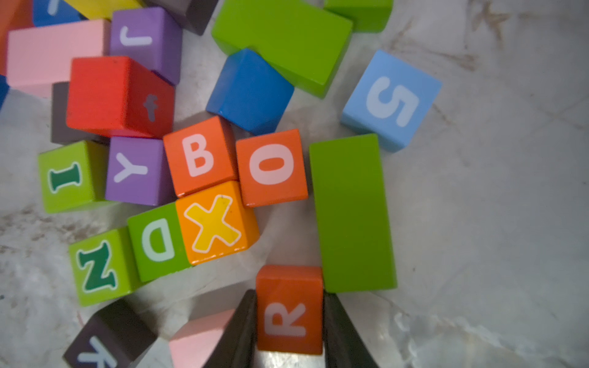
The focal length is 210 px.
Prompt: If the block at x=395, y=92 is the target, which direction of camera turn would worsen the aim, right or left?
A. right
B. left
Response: B. left

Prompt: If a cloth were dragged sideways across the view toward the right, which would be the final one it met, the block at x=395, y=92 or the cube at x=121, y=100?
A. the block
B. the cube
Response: A. the block

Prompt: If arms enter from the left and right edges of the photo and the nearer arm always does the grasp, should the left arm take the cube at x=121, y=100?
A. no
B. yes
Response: B. yes

